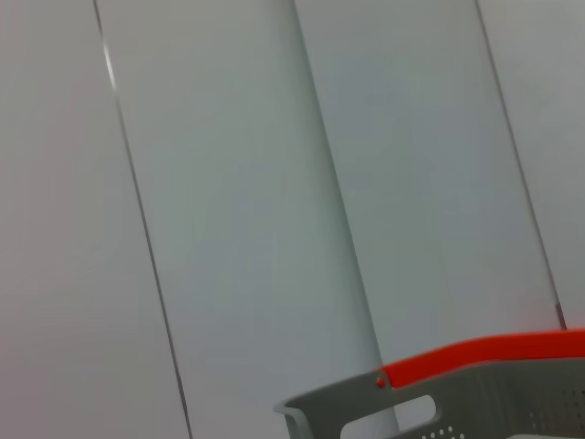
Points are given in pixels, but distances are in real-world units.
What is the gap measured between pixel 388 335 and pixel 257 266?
0.211m

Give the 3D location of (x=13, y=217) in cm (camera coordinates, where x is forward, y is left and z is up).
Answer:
(83.0, 35.6, 0.2)

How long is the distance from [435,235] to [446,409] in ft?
0.658

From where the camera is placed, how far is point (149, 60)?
0.908 metres

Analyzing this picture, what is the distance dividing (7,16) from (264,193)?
410 mm

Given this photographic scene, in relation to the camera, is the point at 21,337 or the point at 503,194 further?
the point at 21,337

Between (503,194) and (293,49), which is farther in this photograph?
(293,49)

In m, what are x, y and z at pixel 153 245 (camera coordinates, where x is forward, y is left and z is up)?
(0.887, 0.191, -0.036)

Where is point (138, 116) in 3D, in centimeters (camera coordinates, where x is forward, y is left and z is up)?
(89.6, 21.4, 14.4)

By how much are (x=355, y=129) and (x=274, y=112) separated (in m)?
0.161

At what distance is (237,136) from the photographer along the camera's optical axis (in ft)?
3.054

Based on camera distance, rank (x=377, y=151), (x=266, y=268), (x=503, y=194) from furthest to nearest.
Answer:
(x=266, y=268) > (x=377, y=151) > (x=503, y=194)

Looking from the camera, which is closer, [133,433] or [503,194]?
[503,194]

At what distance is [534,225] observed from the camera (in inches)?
23.54

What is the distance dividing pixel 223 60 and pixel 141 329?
0.399 m

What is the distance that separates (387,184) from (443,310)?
17.1 cm

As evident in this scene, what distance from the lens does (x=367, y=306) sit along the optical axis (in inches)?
37.57

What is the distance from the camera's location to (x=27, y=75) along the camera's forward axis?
0.857 meters

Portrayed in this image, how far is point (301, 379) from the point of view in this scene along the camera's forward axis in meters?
0.928

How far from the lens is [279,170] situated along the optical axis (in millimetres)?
942

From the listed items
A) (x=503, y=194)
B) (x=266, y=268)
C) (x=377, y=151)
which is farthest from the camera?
(x=266, y=268)

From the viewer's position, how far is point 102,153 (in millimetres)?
877

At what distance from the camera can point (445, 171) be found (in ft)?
2.280
